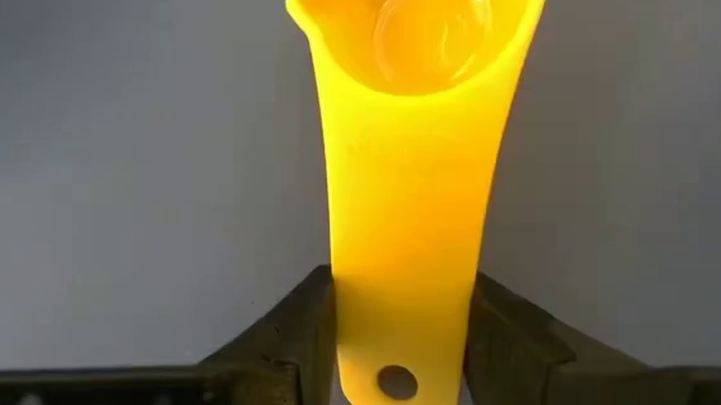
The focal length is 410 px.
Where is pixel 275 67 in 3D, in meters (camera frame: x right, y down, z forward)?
(-0.026, -0.042, 0.127)

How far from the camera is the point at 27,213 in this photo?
12.7 centimetres

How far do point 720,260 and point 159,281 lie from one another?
0.169 m

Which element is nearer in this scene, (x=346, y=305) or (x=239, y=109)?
(x=346, y=305)

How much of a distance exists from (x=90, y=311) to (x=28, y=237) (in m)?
0.030

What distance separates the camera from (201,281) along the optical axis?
12.5cm

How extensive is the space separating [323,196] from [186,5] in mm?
73

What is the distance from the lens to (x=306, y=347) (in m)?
0.065

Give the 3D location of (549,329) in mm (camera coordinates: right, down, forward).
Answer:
(32, 22, 69)

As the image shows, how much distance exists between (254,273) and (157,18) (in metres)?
0.085

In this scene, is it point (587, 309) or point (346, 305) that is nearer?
point (346, 305)

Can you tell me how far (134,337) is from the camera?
125 mm

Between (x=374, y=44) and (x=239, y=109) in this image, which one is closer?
(x=374, y=44)

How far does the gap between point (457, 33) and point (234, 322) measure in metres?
0.103

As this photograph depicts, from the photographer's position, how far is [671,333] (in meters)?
0.119

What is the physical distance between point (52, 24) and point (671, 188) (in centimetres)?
19.5

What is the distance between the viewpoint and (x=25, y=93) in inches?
4.92

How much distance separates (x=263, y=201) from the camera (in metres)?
0.126

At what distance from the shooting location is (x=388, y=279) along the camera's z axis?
0.097 meters

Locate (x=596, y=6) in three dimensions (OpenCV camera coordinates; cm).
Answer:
(7.2, -6.0, 12.6)

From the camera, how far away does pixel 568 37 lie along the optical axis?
0.125 m
